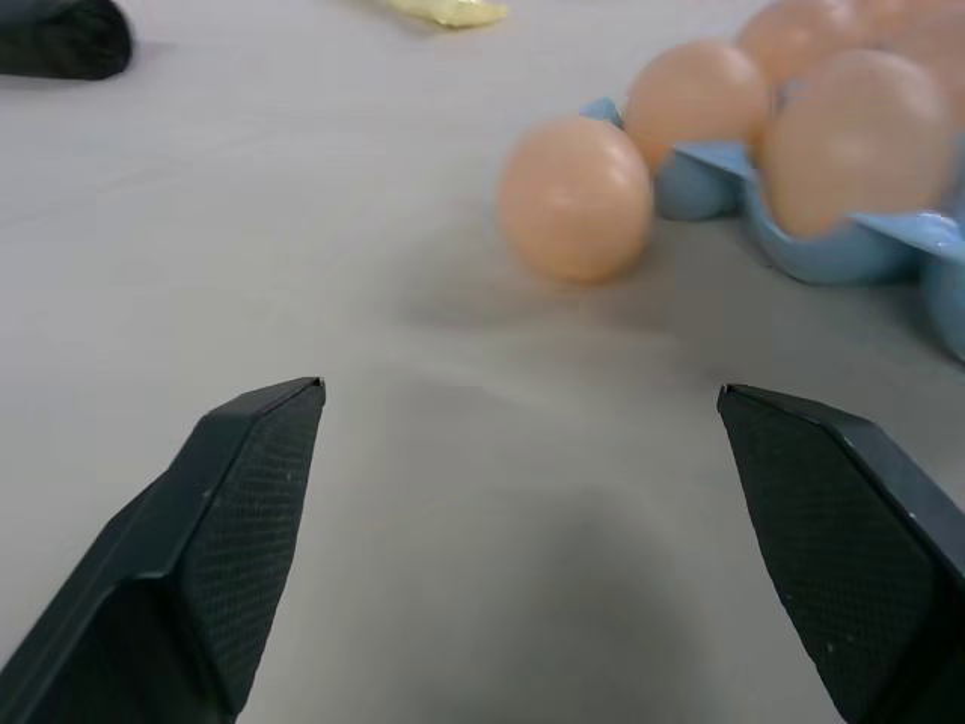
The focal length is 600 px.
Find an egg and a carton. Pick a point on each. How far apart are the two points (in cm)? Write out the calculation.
Egg: at (575, 199), depth ≈ 13.9 cm
Carton: at (845, 249), depth ≈ 13.5 cm
Gap in the image plane ≈ 6.3 cm
Depth gap = 13.9 - 13.5 = 0.4 cm
Straight-line distance = sqrt(gap in the image plane^2 + depth gap^2) = sqrt(6.3^2 + 0.4^2) = 6.3 cm
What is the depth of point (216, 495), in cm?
6.3
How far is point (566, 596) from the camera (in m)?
0.10
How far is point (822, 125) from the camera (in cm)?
13.6
